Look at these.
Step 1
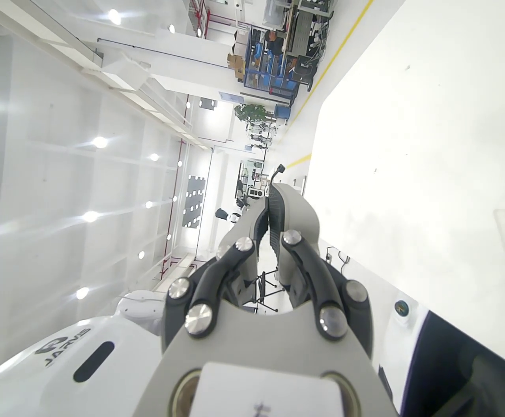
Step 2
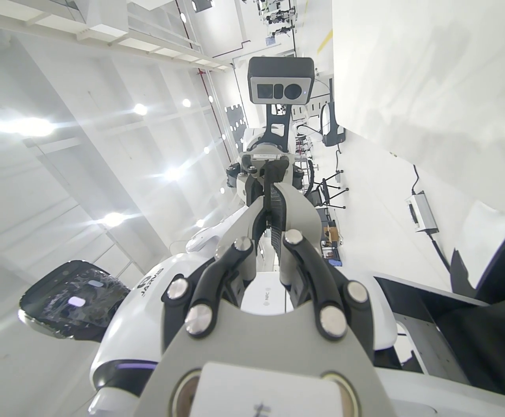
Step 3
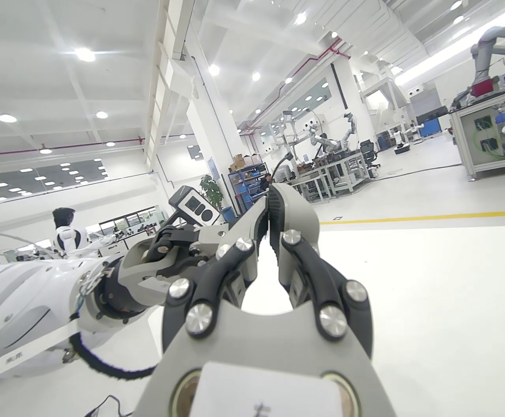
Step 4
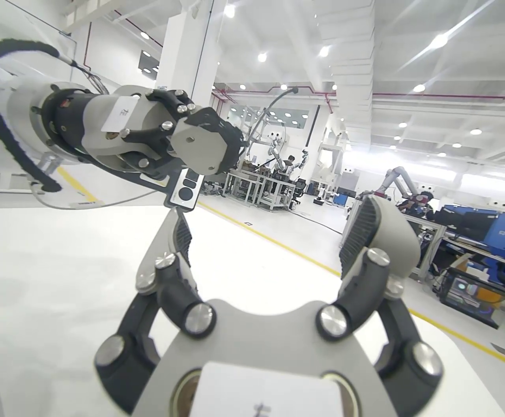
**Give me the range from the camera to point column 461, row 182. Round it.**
5.3m or so.

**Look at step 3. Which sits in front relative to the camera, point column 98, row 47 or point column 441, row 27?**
Point column 98, row 47 is closer to the camera.

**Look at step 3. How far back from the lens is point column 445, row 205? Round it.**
It's about 1.9m away.

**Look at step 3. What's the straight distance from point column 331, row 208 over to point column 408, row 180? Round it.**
roughly 1.4m

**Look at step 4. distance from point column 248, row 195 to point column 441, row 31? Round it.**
Roughly 4.8m.

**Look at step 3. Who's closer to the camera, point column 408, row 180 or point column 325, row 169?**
That would be point column 408, row 180.

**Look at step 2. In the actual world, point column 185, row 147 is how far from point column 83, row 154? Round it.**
That's roughly 2.4m.

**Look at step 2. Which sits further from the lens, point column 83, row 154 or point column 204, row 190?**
The farther one is point column 204, row 190.

